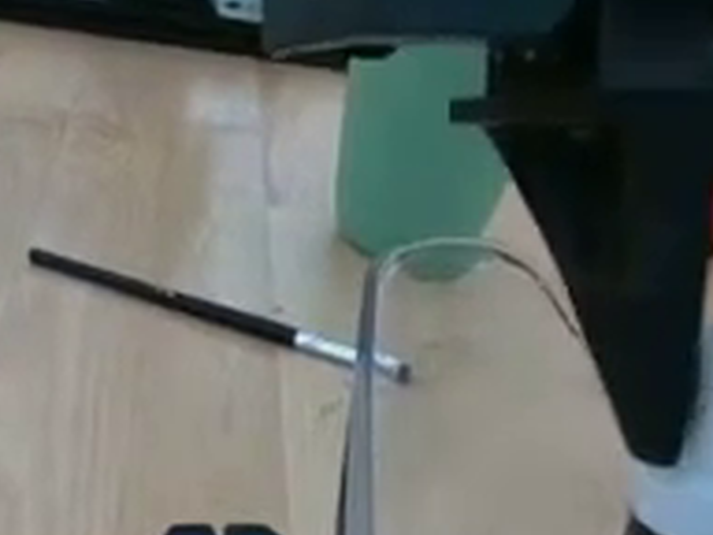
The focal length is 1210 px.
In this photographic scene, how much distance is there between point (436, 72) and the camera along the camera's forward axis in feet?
1.513

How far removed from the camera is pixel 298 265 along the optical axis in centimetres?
48.5

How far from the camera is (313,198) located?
0.546 meters

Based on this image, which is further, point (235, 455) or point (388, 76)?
point (388, 76)

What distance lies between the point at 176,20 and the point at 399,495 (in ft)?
1.359

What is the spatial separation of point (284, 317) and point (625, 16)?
252 mm

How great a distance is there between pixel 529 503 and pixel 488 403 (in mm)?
53

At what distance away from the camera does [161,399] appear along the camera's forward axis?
0.379 meters

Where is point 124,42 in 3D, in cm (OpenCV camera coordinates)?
(-13.5, -12.9, 69.7)

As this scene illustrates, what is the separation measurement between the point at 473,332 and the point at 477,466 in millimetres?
87

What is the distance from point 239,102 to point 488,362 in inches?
9.92

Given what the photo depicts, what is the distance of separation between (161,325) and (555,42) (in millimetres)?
237

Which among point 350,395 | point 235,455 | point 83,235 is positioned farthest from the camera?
point 83,235

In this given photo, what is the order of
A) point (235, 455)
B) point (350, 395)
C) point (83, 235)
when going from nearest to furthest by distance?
point (235, 455), point (350, 395), point (83, 235)

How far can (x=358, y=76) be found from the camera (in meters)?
0.483

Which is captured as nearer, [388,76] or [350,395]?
[350,395]

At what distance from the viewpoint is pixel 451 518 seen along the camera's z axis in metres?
0.359

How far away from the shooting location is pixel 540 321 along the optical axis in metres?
0.487

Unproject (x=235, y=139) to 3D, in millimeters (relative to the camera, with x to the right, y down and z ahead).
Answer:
(-60, -61, 592)

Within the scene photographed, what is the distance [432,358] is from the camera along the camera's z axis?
441 millimetres

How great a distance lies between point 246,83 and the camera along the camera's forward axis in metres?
0.669

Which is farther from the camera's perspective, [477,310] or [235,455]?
[477,310]

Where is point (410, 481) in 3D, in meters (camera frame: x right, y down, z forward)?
(0.015, 0.065, 0.371)
